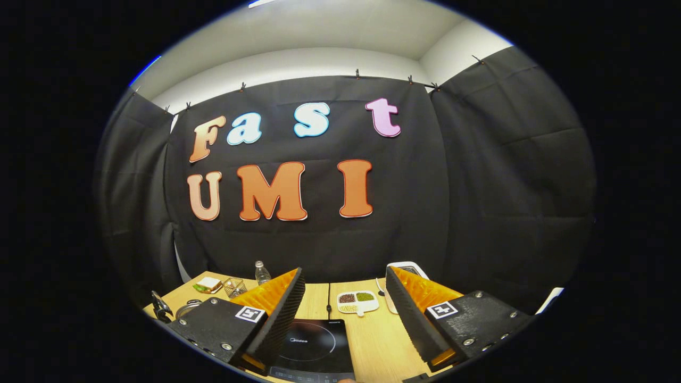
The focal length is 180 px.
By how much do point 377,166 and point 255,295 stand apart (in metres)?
0.796

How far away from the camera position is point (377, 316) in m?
0.426

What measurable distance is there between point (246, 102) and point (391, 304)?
130.2cm

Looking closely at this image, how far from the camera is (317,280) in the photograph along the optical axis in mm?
783

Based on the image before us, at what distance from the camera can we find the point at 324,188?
792 millimetres

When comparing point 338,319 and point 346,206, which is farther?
point 346,206

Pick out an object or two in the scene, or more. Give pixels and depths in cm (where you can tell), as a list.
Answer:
- bottle (262, 272): 53.1 cm
- table (383, 346)
- divided dish (357, 301): 51.9 cm
- cooktop (314, 348)

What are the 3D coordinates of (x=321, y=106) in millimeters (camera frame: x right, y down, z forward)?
(-113, -548, 806)

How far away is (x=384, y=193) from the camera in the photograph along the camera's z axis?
806mm

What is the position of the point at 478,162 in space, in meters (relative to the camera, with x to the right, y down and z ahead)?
(0.672, -0.183, 0.626)

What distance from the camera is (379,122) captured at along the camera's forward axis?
816mm

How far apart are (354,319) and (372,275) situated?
39.5cm

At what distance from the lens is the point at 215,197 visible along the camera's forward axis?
0.716 metres

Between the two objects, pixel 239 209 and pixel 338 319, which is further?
pixel 239 209

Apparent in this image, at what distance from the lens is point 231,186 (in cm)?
74.7

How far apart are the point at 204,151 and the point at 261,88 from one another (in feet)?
1.803

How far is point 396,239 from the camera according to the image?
2.644 feet
